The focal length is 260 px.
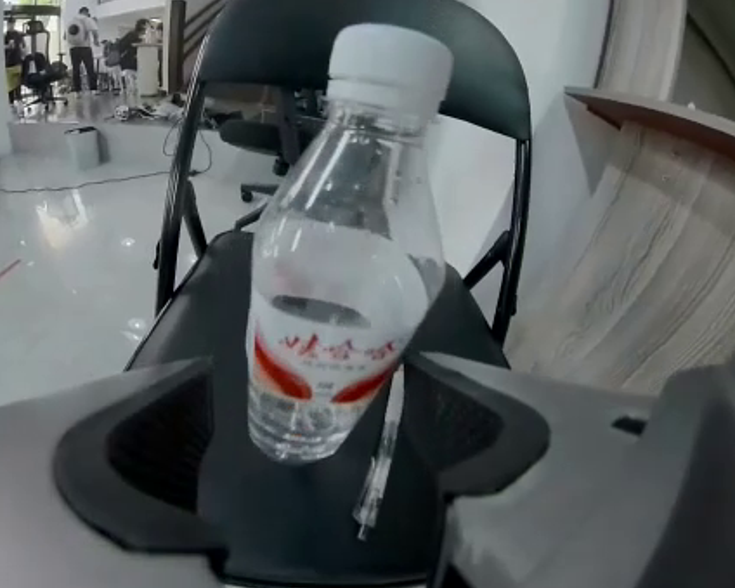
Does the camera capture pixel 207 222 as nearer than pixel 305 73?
No

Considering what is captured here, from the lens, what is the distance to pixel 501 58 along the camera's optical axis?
247 millimetres

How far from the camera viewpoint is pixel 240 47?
0.183 metres

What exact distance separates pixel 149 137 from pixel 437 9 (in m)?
1.734

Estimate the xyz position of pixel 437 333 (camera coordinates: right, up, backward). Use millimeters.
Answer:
(80, -46, -308)

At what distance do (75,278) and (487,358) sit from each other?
1.145 metres

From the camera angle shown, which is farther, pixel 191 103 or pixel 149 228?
pixel 149 228

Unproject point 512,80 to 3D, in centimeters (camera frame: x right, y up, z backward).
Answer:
(20.5, 26.0, -25.8)

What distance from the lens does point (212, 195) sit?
1124mm

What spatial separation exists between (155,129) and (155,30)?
2.718m

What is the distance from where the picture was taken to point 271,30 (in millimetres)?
184

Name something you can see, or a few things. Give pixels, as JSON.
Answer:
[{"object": "pen", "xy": [380, 463]}, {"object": "bottle", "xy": [338, 300]}]

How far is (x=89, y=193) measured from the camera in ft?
2.734

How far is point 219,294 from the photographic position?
25.4 cm

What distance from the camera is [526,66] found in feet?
1.080

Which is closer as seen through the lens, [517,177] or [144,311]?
[517,177]

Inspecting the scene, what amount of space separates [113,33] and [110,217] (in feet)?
12.736

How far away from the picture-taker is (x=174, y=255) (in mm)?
238
